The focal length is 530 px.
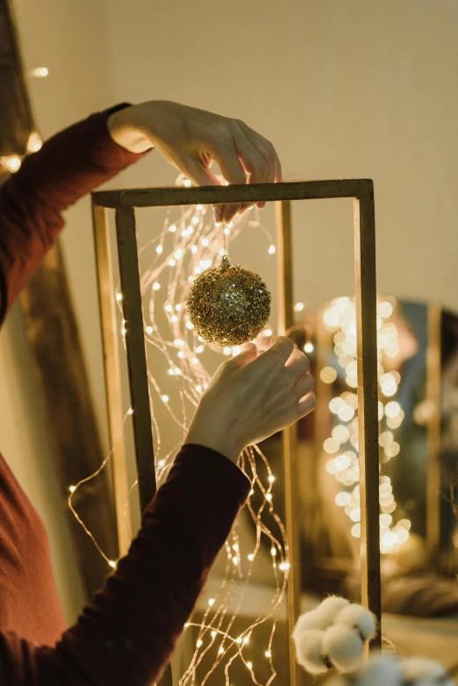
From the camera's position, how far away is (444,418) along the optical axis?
4.10 feet

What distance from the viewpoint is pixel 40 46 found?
43.6 inches

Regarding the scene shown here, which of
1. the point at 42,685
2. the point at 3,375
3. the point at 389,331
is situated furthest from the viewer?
the point at 389,331

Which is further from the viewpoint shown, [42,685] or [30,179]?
[30,179]

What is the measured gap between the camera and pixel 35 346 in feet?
3.69

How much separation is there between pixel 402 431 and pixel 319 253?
469 millimetres

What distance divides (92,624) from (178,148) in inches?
21.5

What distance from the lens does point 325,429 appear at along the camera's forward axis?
128 cm

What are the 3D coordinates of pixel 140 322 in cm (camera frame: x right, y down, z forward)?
(-10, -2, 59)

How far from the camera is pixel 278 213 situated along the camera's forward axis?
844 millimetres

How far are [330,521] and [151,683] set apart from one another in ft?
2.80

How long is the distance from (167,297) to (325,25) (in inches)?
27.3

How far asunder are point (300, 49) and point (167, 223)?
47 cm

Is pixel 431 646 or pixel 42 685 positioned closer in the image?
pixel 42 685

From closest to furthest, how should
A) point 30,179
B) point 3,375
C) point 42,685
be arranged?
point 42,685 < point 30,179 < point 3,375

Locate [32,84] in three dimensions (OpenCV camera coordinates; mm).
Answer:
(-405, -531, 1089)

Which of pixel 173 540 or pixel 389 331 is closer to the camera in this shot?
pixel 173 540

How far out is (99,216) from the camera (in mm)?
718

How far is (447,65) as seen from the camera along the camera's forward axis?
3.61ft

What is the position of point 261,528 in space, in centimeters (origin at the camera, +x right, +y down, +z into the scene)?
(8, 45, 127)

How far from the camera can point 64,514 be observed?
1241 millimetres

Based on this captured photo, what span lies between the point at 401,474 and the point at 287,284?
0.67 m

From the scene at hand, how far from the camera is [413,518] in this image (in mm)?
1284
